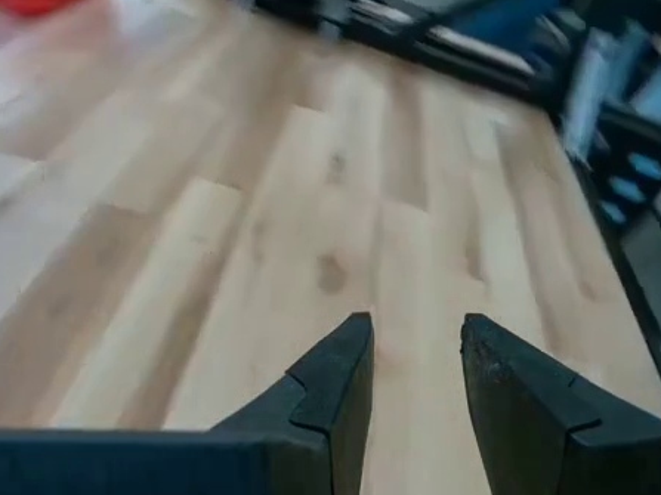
Input: Determine whether the spot at pixel <429, 268> is positioned farther from the camera than the spot at pixel <400, 43>.
Output: no
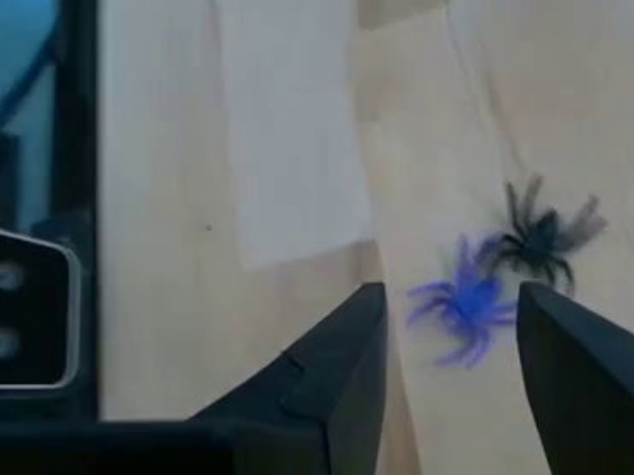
Input: Determine whether the spot at pixel <320, 159> is positioned farther from the camera than the spot at pixel <154, 53>.
Output: no
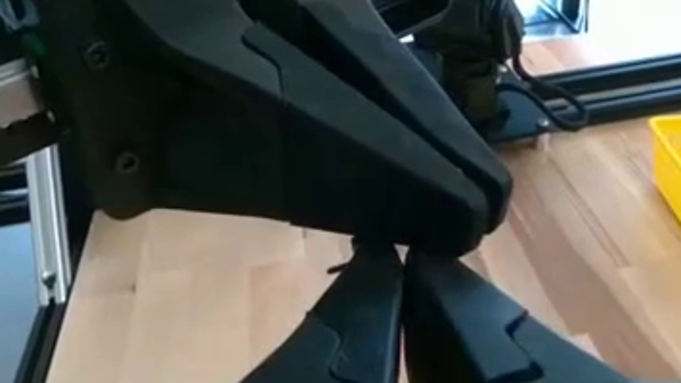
Input: Determine whether the spot at pixel <528, 117> is positioned farther from the camera than the spot at pixel <163, 161>.
Output: yes
